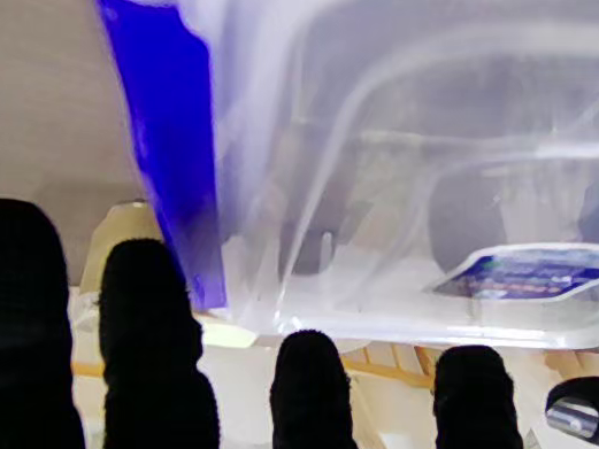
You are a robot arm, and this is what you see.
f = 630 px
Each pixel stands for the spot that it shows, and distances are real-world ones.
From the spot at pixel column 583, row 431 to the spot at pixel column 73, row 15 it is 20.3 centimeters.
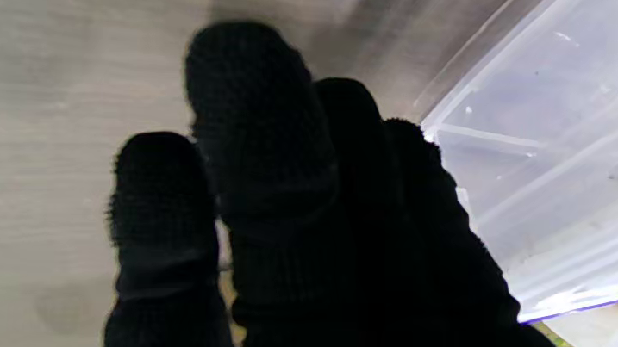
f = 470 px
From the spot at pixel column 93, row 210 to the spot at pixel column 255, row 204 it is 13.2 centimeters.
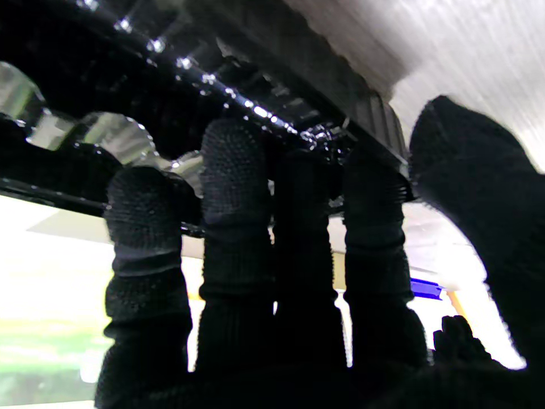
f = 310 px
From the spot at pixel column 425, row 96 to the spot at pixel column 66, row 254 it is 52.4 centimeters.
